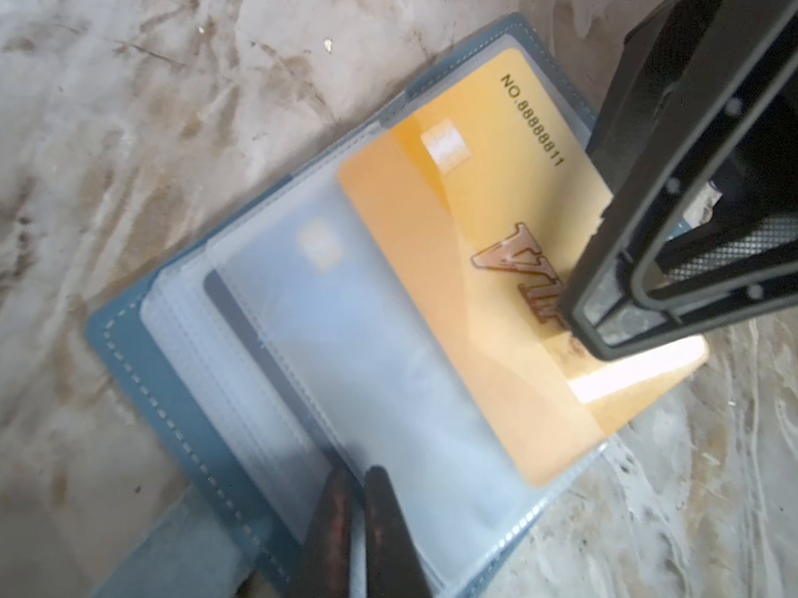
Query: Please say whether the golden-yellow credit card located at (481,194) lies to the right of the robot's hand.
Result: yep
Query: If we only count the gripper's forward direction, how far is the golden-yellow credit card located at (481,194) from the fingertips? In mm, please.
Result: Approximately 36mm.
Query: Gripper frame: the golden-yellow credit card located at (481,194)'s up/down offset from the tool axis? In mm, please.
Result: 53mm up relative to the gripper axis.
